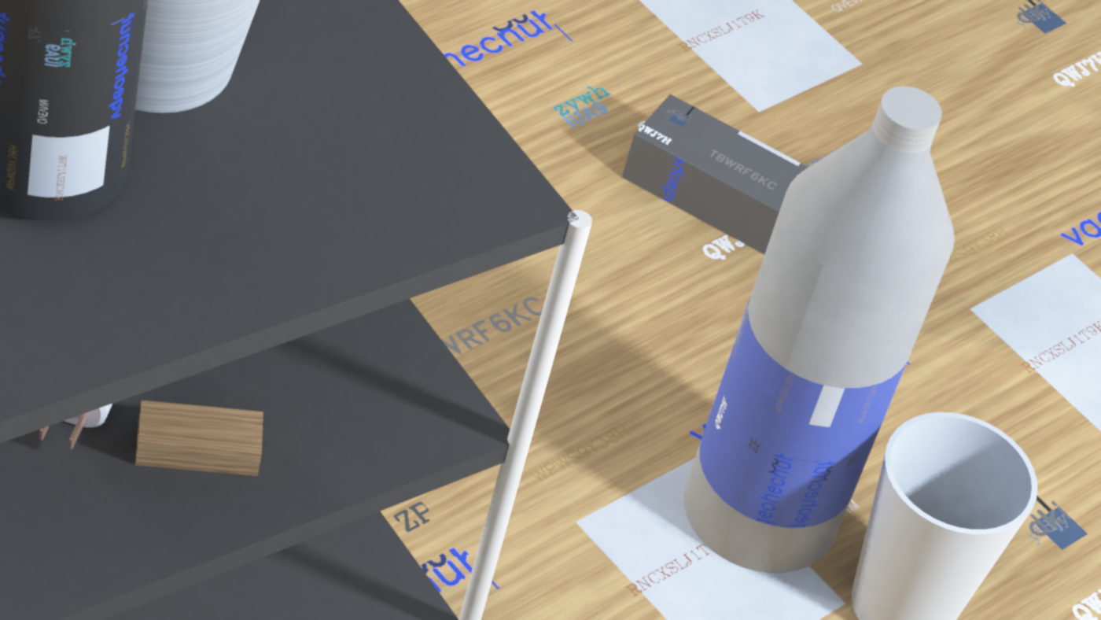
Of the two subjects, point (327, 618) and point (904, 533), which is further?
point (904, 533)

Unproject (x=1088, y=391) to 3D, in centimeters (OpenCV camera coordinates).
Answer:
(31.9, 4.8, 177.9)

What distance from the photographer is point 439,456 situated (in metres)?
1.274

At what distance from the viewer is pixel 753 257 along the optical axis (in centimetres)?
180.4

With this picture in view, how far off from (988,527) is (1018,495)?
0.037m

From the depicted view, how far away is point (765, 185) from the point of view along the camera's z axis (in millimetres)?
1792

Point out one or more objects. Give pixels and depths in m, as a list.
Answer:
- block [199,438]: 1.237 m
- cup [953,491]: 1.616 m

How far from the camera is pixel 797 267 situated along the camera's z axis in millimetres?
1489

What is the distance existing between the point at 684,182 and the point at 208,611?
54.2 centimetres

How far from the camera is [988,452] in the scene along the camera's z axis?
159.2cm

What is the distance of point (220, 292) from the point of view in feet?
3.699

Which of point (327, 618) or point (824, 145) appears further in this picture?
point (824, 145)

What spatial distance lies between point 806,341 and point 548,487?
0.683 ft

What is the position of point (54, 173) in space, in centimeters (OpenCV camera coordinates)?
(-18.4, -5.1, 111.0)

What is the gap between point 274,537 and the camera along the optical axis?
1.230m

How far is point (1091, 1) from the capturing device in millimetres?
2033

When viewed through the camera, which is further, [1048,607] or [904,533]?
[1048,607]

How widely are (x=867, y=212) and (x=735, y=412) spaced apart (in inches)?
6.46
